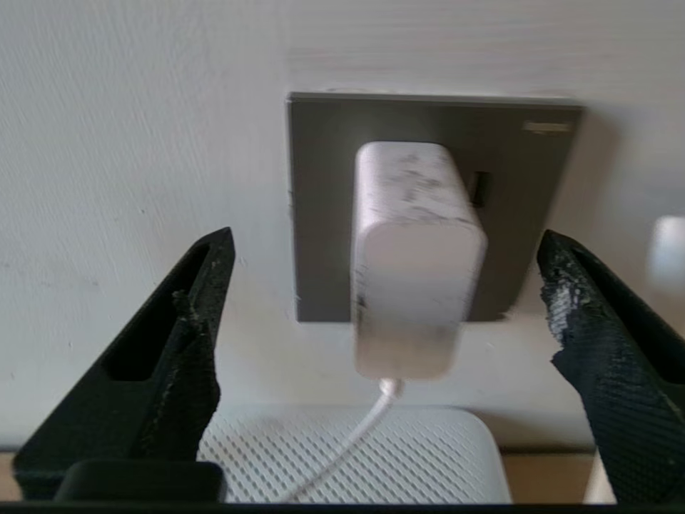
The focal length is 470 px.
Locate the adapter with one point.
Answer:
(414, 264)

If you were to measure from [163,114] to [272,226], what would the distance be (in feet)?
0.167

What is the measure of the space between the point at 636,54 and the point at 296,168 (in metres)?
0.109

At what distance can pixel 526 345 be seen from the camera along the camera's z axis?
0.215m

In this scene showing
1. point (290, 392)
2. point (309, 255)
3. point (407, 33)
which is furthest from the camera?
point (290, 392)

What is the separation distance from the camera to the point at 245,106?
0.143m

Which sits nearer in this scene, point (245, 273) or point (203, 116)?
point (203, 116)

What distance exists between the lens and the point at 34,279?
0.179 meters

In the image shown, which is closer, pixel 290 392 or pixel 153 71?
pixel 153 71

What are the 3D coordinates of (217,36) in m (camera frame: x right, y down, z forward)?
(-0.035, -0.063, 0.132)

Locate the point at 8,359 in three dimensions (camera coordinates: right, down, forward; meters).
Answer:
(-0.146, 0.045, 0.203)

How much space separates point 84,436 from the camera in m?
0.065

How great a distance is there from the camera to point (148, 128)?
0.480 feet

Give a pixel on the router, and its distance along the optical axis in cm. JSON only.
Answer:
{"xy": [390, 450], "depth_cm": 21.8}

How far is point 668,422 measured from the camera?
72mm

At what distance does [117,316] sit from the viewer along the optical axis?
7.54 inches

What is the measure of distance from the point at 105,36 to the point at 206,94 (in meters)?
0.030

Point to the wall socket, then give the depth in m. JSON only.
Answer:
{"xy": [526, 213], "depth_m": 0.161}

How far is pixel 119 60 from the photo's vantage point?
134 millimetres

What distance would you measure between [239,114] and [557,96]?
100 millimetres
